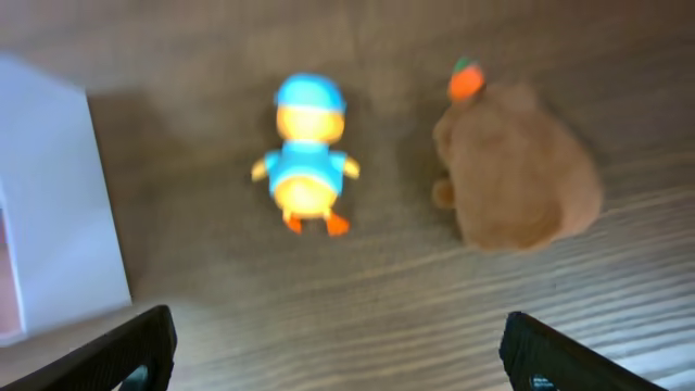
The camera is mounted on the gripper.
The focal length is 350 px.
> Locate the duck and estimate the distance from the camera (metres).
306,153, 0.25 m
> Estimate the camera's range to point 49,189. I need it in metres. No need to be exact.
0.24
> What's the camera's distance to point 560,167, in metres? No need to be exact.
0.19
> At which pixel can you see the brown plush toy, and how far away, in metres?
521,167, 0.20 m
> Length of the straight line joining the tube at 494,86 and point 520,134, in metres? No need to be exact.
not visible
